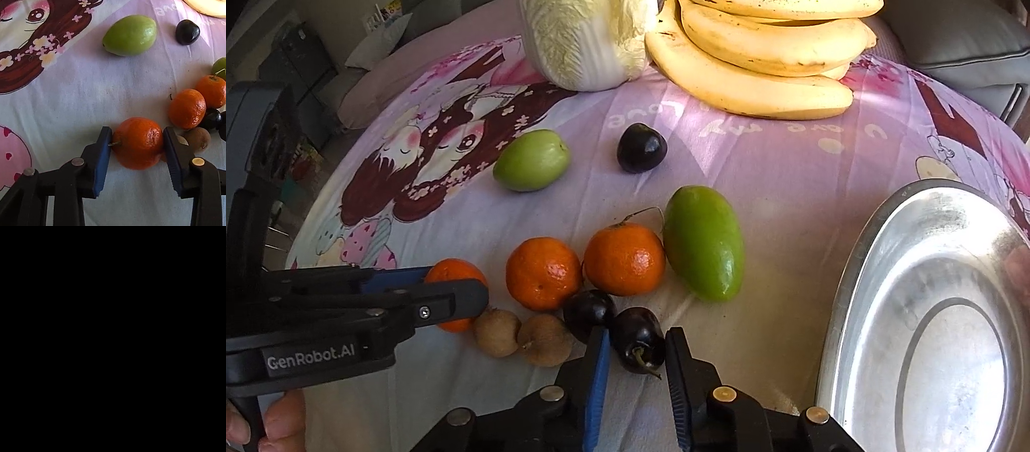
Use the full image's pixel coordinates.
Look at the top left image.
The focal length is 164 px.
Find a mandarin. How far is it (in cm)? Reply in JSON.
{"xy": [139, 142], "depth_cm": 10.3}
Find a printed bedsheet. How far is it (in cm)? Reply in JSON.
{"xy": [56, 93], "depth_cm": 12.8}
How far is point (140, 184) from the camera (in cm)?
12.1
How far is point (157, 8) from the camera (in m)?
0.191
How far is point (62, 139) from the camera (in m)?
0.117
